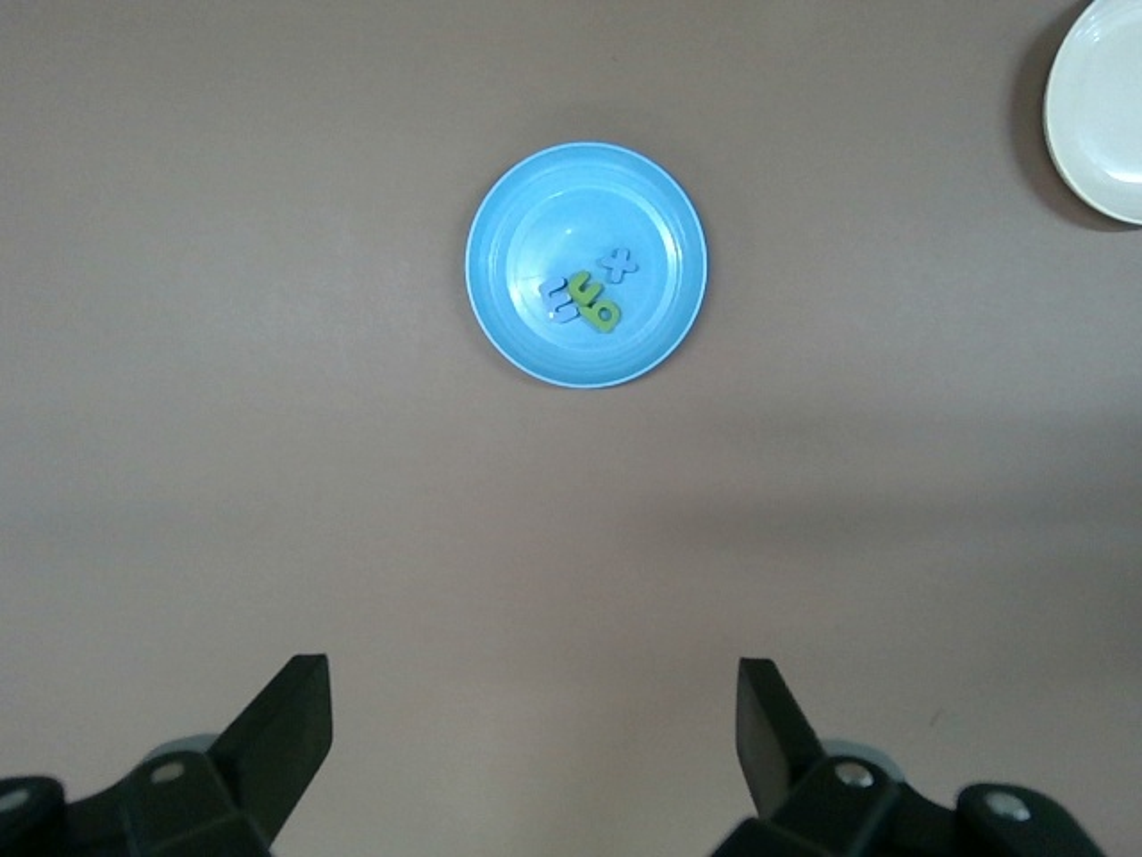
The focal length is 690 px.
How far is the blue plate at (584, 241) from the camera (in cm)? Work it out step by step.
Actual size ≈ 19.9 cm
Opposite edges: (586, 143), (586, 386)
Size in pixels = 386 − 143 = 243 px
Depth = focal length × actual size / size in pixels = 690 × 19.9 / 243 = 56.5 cm
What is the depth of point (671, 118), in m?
0.579
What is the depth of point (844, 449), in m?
0.610
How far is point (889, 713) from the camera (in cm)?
63.7
